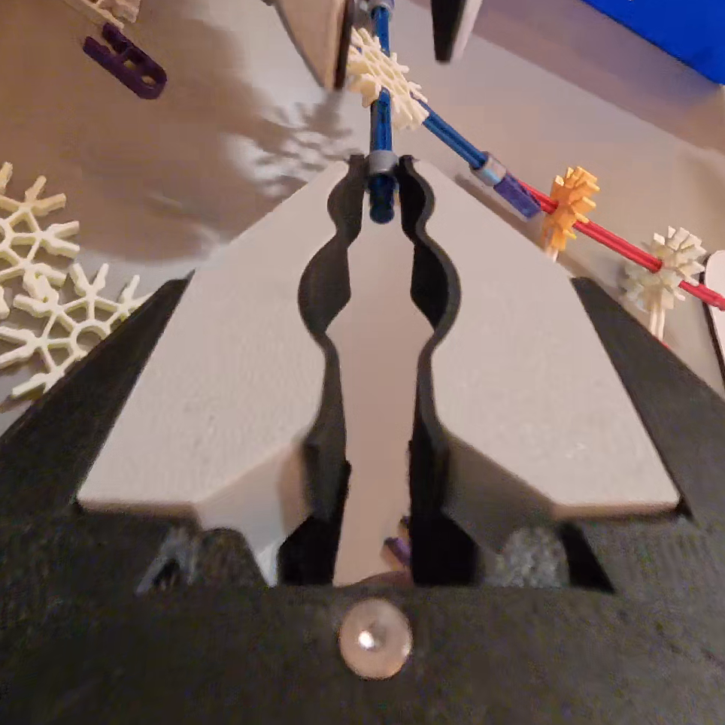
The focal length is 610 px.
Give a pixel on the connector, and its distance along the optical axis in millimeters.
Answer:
[383, 77], 165 millimeters

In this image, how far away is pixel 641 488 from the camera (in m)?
0.069

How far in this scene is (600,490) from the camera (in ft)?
0.227

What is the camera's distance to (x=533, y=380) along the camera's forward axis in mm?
79

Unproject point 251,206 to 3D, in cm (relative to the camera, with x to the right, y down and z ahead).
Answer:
(-3.4, -5.0, 18.0)

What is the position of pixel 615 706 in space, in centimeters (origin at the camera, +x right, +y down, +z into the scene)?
(1.9, 2.4, 5.3)

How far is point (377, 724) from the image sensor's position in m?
0.053

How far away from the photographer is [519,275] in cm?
9.4

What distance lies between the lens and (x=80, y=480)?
0.071 m

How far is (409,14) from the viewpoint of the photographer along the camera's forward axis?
227mm

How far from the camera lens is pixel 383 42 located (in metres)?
0.171
